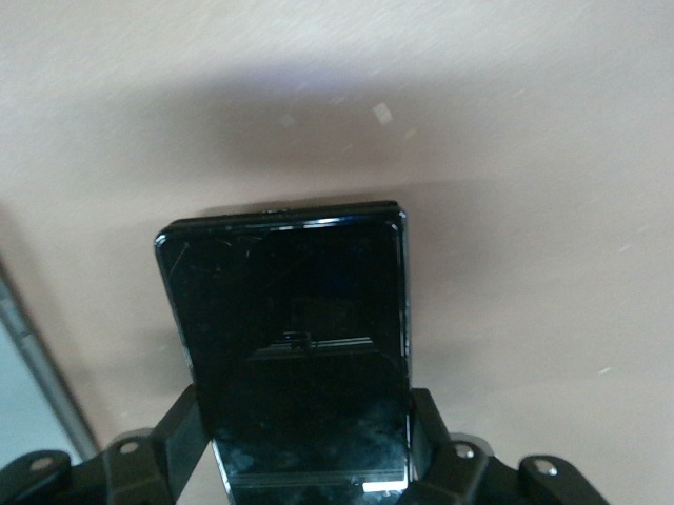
depth to the black phone near (290, 305): 11.8 centimetres
depth of point (558, 143): 12.5 centimetres
depth reading for point (324, 142): 12.7 centimetres
point (73, 81) distance from lens: 12.1 centimetres
farthest of point (63, 386) and point (234, 415): Point (63, 386)
